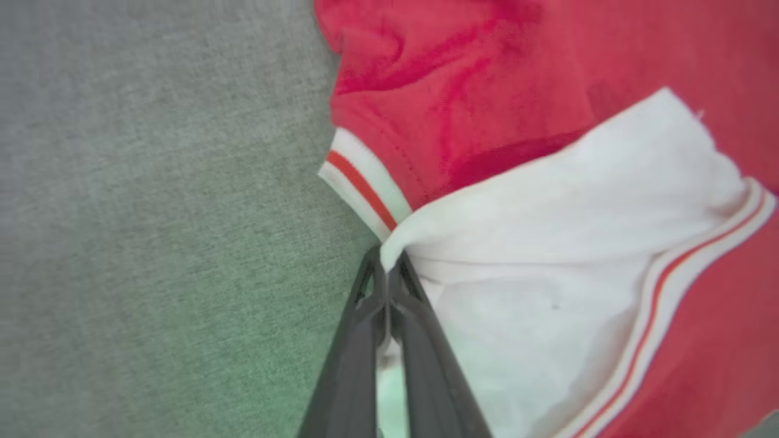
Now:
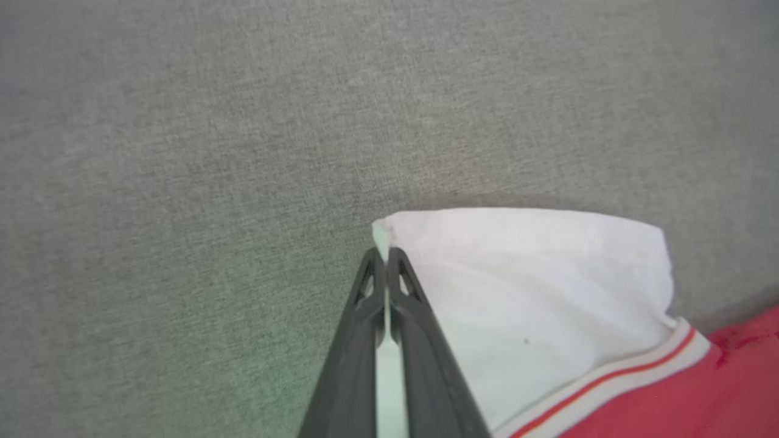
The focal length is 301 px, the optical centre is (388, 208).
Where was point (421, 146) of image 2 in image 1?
out of view
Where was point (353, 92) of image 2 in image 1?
out of view
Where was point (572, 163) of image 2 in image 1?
out of view
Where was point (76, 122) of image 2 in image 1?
out of view
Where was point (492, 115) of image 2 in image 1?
out of view
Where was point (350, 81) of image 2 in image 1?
out of view
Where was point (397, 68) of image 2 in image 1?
out of view
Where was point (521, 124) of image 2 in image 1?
out of view
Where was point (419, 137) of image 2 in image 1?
out of view
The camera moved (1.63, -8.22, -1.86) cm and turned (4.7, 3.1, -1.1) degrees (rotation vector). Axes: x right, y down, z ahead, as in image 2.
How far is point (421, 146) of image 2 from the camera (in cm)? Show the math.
In image 1: out of view, so can't triangulate
Depth by eye ≈ 14.7 cm
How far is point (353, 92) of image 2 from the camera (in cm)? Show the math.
In image 1: out of view, so can't triangulate
Depth by eye ≈ 14.7 cm
